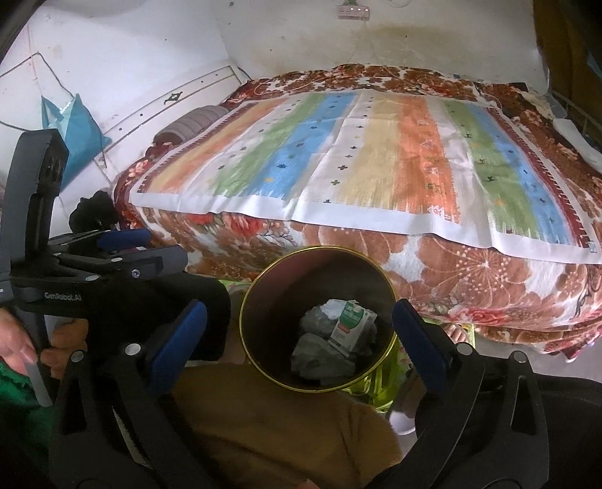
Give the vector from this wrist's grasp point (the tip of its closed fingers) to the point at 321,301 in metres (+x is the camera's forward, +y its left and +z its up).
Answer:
(0.378, -0.050, -0.107)

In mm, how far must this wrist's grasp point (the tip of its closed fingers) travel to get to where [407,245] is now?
261

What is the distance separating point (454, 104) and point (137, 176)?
1.32 m

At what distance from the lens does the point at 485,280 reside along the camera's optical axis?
275 mm

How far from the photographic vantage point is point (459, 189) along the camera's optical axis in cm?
35.6

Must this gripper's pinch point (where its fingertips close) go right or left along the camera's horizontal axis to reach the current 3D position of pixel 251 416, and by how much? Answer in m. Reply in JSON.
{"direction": "left", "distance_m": 0.073}

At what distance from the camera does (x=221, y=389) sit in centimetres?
31.2

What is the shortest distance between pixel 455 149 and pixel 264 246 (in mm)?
517

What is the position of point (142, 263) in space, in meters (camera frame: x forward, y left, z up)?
(0.108, 0.088, -0.014)

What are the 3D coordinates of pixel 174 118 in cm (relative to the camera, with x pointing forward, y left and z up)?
(106.2, 71.7, 68.8)

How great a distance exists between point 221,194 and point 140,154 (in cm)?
84.2

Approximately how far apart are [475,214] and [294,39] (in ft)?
4.85

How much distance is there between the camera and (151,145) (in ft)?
3.15

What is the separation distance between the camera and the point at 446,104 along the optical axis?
2.261 ft

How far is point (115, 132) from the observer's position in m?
0.79

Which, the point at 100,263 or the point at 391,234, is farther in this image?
the point at 391,234

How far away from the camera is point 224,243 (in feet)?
1.78

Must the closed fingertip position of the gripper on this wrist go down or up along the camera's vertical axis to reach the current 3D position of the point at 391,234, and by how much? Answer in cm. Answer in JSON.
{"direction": "up", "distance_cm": 4.2}

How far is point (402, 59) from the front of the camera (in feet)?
3.03

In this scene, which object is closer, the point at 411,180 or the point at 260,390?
the point at 260,390

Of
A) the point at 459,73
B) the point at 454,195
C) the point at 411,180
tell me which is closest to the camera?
the point at 454,195

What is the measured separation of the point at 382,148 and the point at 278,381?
0.52m

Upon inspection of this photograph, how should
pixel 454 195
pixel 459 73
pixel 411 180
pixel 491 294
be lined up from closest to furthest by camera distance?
pixel 491 294 → pixel 454 195 → pixel 411 180 → pixel 459 73

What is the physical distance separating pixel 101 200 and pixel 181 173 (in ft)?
1.49

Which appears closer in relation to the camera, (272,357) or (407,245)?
(407,245)

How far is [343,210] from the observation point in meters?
0.38

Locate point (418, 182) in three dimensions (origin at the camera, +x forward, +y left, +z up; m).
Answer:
(0.381, -0.223, 0.103)
